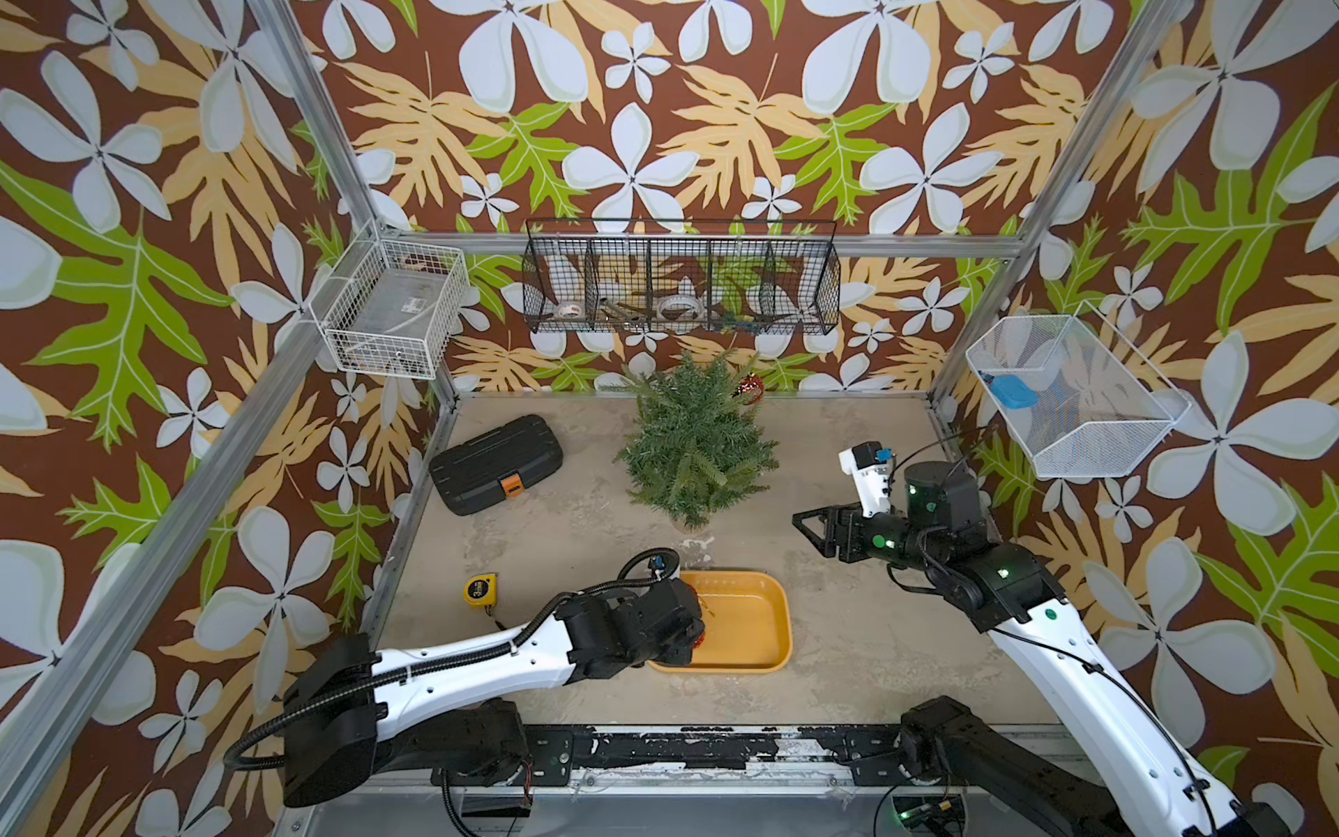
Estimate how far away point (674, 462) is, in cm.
77.0
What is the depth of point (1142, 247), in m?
0.723
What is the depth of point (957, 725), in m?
0.641
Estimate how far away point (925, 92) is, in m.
0.774
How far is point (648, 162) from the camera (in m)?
0.855
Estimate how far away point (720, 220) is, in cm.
93.0
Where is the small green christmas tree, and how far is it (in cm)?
(694, 448), 77.3 cm
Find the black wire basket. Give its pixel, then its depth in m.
(591, 274), 0.981 m
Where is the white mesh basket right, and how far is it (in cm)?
(1098, 411), 79.5 cm
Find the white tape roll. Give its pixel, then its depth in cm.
(681, 306), 100.2 cm
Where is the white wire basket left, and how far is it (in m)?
(388, 309), 0.872 m
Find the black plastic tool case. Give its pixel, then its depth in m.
(482, 470), 1.024 m
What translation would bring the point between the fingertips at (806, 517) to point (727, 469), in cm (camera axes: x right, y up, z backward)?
-10.0, 6.4, -9.7
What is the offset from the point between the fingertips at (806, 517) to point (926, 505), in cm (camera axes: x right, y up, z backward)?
7.8, 3.7, 18.0
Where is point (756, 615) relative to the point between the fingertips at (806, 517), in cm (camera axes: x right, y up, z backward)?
-4.2, -19.4, -16.7
